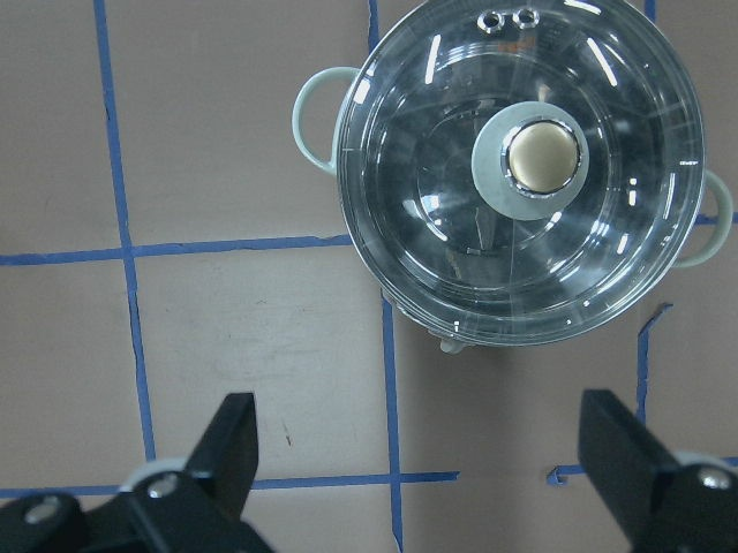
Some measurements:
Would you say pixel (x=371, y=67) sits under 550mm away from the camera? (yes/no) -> yes
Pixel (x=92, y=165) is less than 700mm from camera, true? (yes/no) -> yes
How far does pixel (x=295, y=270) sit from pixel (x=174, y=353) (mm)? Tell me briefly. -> They're about 139mm apart.
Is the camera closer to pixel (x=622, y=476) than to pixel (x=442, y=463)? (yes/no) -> yes
